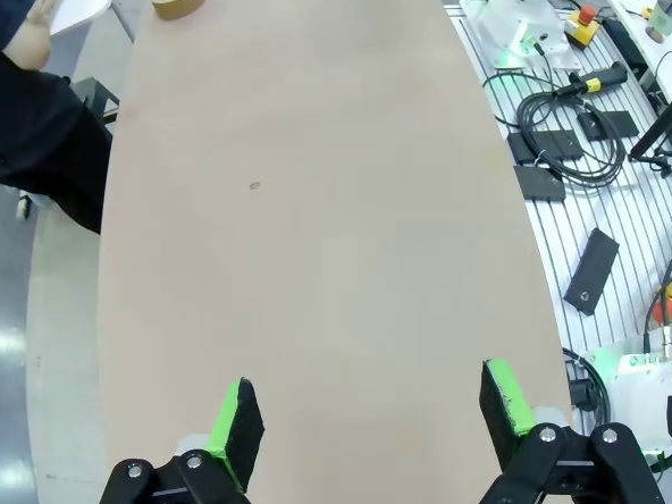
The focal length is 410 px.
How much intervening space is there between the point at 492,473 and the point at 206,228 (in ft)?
1.54

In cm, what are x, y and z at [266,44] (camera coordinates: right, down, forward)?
(-11.9, -35.2, 63.2)

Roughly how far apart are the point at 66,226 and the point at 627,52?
235.1 centimetres

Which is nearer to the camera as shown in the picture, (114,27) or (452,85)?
(452,85)

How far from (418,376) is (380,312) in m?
0.09

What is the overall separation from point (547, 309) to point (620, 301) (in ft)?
0.87

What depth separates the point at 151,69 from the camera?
63.6 cm

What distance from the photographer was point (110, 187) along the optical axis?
0.56 meters

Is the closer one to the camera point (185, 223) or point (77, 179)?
point (185, 223)

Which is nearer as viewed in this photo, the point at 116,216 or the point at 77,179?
the point at 116,216

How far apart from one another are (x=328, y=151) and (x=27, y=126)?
27.32 inches

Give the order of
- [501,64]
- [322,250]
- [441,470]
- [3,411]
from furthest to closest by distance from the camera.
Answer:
[3,411] > [501,64] > [322,250] > [441,470]

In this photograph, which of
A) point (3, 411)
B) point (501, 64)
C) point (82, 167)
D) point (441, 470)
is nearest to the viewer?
point (441, 470)

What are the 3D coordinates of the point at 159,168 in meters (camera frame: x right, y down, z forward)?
(-0.261, -0.124, 0.562)

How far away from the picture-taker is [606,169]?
0.67 metres

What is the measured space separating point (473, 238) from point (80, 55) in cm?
261.1

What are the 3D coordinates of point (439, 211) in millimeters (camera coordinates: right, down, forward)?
(132, -52, 511)

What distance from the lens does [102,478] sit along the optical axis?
120.1 cm

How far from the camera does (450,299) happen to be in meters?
0.47

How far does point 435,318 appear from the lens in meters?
0.47

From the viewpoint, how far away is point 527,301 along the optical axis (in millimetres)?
467

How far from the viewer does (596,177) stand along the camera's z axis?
63.7 cm

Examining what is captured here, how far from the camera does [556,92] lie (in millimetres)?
699
